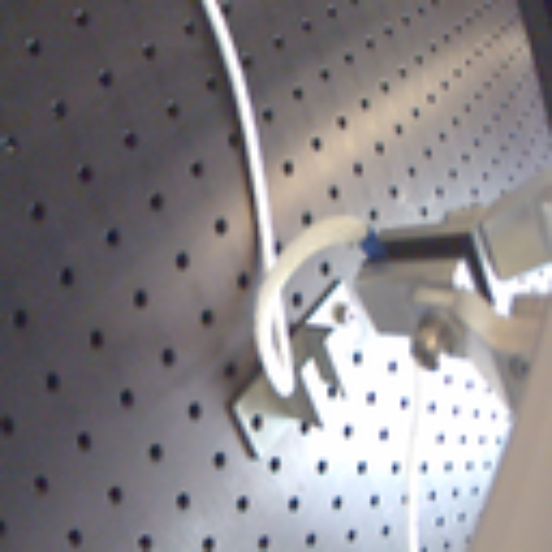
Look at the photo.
Prompt: If I drew a straight line from the spot at (304, 174) to the small bracket at (299, 398), how long would it be?
Response: 0.091 m.

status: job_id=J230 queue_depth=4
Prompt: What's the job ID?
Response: J230

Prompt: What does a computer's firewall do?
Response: Filters network traffic

Prompt: Depth to the small bracket at (299, 398), please.
Response: 0.222 m.

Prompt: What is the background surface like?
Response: It is a shiny metal surface covered with a grid of small holes.

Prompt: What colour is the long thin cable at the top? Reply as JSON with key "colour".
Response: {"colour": "white"}

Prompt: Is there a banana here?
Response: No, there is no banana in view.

Prompt: Tell me the distance from the viewpoint to the spot at (40, 515).
Response: 0.164 m.

Prompt: What's the distance to the spot at (360, 325) from the camera position?
Response: 0.269 m.

